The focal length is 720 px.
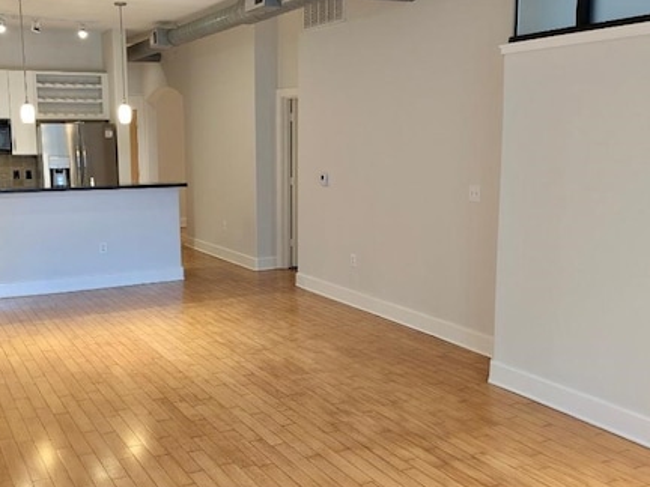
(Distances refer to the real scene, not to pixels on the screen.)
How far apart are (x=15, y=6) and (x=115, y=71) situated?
1.87 metres

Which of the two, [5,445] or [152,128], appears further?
[152,128]

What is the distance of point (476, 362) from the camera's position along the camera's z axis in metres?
4.98

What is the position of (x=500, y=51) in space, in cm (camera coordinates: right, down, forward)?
(112, -123, 468)

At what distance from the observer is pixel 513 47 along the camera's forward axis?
4.23 meters

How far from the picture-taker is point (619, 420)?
382cm

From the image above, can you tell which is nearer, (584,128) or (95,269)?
(584,128)

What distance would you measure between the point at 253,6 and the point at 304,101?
1.13m

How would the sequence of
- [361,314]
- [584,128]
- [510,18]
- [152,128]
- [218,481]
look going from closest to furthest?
[218,481] → [584,128] → [510,18] → [361,314] → [152,128]

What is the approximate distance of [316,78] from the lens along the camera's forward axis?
22.7 ft

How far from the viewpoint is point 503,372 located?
4.53 meters

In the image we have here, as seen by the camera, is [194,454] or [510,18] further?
[510,18]

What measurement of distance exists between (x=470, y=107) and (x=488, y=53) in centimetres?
39

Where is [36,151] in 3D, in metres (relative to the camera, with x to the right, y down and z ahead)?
(-3.66, -1.18, 8.95)

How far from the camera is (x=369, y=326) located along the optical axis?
19.4ft

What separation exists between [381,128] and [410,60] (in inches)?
25.4

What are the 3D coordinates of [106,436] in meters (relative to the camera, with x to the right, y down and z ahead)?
(-1.14, 1.01, 3.68)

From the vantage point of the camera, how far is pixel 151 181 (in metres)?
11.3

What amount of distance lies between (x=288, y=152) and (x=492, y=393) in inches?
178

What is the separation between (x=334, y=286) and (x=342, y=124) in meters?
1.54

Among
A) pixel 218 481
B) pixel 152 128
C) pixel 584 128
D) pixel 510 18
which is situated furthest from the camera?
pixel 152 128

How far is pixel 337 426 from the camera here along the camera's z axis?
12.7 feet

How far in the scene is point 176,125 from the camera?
1174 cm
